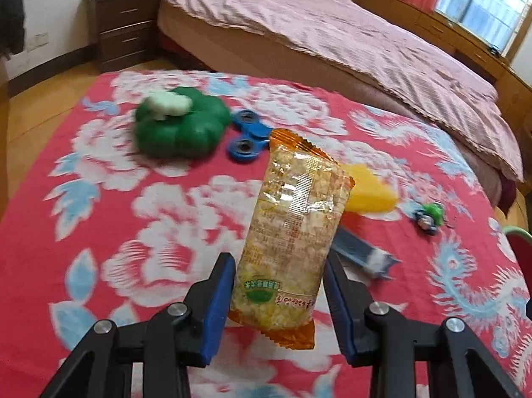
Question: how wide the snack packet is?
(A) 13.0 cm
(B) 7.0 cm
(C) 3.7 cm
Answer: C

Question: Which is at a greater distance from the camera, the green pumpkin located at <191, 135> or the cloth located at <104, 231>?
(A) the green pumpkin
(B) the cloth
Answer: A

